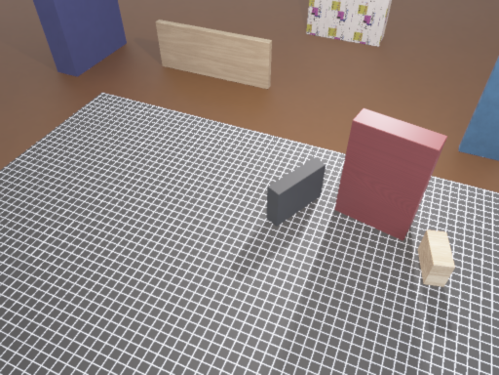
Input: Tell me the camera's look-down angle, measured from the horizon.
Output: 44 deg
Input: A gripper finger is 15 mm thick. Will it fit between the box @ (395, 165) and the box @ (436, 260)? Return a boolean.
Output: True
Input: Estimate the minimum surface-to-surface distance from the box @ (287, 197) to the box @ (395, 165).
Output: 38 mm
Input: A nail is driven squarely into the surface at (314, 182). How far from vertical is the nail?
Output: 90 deg
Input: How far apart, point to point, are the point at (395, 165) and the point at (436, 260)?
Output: 159 mm
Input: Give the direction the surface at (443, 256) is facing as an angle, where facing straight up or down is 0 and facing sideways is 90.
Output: 0 deg
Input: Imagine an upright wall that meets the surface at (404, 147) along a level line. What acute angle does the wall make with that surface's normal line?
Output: 90 deg
